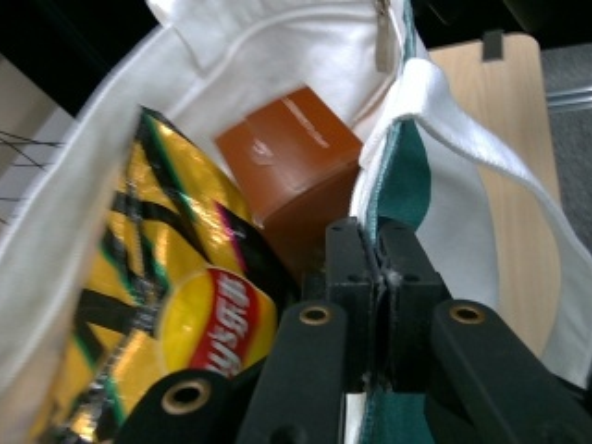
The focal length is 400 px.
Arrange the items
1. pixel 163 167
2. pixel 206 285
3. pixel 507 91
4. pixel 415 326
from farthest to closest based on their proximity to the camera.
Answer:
pixel 507 91 > pixel 163 167 > pixel 206 285 > pixel 415 326

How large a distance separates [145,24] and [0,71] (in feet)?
1.964

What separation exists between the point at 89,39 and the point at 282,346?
4.802ft

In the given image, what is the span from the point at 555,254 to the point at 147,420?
301mm

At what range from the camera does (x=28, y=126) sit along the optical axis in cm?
156.1

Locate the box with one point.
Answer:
(298, 158)

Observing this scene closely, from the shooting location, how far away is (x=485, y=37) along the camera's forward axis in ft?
1.398

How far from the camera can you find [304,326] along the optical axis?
6.9 cm

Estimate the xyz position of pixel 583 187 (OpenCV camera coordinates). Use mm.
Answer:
(695, -83, 907)

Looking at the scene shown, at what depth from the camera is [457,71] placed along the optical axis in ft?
1.360

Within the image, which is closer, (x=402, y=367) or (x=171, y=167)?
(x=402, y=367)

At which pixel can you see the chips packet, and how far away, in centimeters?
[163,278], 18.3 centimeters

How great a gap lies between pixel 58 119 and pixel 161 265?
1.801 meters

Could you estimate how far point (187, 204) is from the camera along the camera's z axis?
19.6cm

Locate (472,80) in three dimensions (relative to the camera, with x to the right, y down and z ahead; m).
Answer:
(0.183, -0.146, 0.400)

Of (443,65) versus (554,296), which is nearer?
(554,296)

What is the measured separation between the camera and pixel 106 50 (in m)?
1.316

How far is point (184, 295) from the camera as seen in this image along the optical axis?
180mm

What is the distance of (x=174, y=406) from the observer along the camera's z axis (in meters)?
0.057
